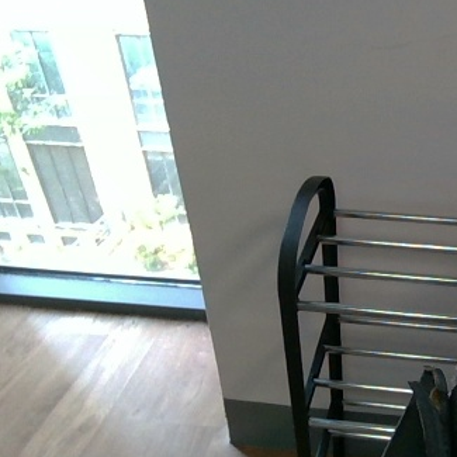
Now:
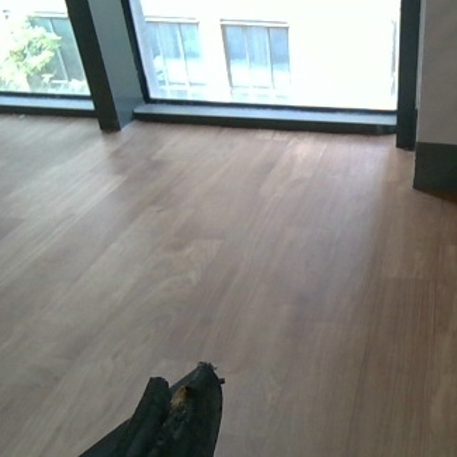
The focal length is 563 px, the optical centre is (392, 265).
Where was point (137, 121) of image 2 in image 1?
hidden
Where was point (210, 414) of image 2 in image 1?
on the gripper
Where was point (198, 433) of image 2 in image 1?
on the gripper
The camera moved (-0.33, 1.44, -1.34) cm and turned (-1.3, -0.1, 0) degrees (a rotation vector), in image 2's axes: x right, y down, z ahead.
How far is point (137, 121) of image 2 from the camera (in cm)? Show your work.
Match in image 1: hidden, so can't triangulate
Depth by eye ≈ 164.1 cm
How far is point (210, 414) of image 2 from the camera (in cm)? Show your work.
Match in image 1: it moves with the camera, so can't triangulate
Depth by eye ≈ 9.3 cm
